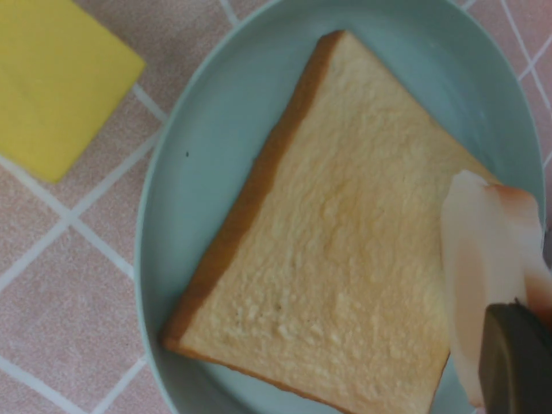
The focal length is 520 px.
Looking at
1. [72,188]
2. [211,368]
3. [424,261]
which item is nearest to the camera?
[72,188]

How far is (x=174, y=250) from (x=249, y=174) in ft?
0.118

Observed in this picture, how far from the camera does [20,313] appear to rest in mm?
154

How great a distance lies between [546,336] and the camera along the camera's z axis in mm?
92

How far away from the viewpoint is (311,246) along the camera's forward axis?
0.174m

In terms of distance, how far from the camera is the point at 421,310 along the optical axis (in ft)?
0.660

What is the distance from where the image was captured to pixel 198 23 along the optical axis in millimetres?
174

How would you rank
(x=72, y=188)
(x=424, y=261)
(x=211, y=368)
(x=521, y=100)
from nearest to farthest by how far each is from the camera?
1. (x=72, y=188)
2. (x=211, y=368)
3. (x=424, y=261)
4. (x=521, y=100)

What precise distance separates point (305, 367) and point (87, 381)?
67 millimetres

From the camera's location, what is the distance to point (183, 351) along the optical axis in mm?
155

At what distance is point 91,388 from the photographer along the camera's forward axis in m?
0.165

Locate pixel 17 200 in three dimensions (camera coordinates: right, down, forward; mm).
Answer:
(-71, -2, 152)

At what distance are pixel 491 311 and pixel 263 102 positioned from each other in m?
0.111

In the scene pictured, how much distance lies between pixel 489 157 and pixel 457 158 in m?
0.044

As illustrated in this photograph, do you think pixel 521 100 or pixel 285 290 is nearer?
pixel 285 290

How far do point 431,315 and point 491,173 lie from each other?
0.067m

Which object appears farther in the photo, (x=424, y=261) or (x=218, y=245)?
(x=424, y=261)

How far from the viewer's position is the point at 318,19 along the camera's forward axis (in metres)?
0.187

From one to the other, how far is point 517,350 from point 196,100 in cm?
11.5

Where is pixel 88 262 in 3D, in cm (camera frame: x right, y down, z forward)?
(-5.6, 1.7, 16.2)

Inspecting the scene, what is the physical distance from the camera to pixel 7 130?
0.389 feet

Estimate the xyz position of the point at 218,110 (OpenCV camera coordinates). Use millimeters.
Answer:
(-19, -31, 174)
